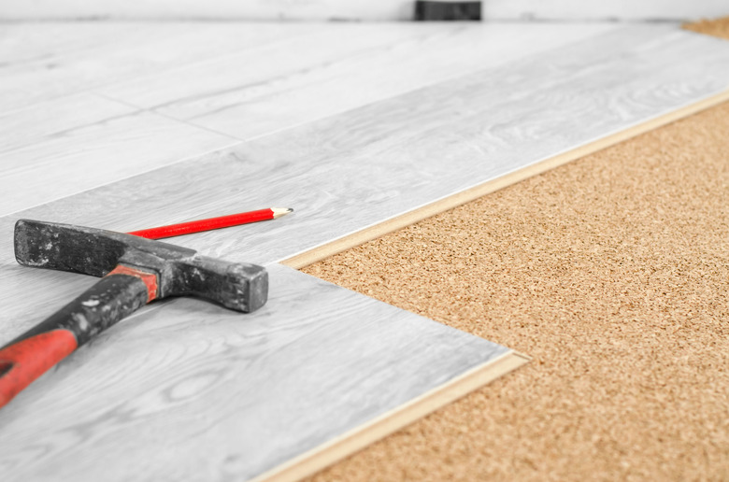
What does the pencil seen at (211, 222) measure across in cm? 0.7 cm
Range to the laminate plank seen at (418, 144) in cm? 113.3 cm
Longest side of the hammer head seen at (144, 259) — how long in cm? 17.2 cm
